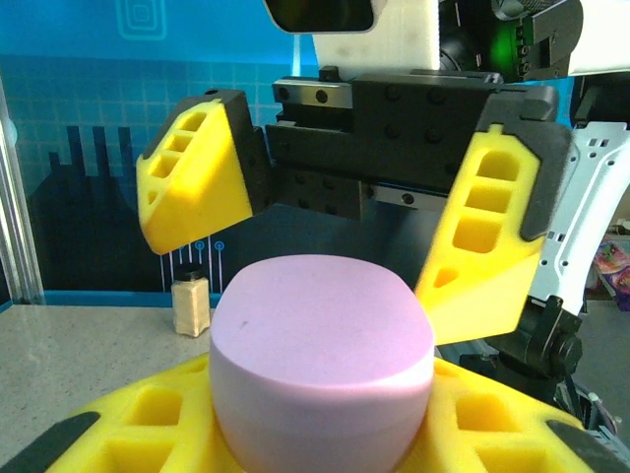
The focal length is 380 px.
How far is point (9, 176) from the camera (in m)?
0.647
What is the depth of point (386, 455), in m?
0.058
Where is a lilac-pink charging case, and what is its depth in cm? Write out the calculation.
Position in the image: (322, 340)
Edge pixels: (210, 364), (432, 364)
Size in the image = 432 - 210 = 222 px
Real size ~ 3.4 cm
Depth = focal length * real size / size in the image = 380 * 3.4 / 222 = 5.8 cm
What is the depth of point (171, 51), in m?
0.612
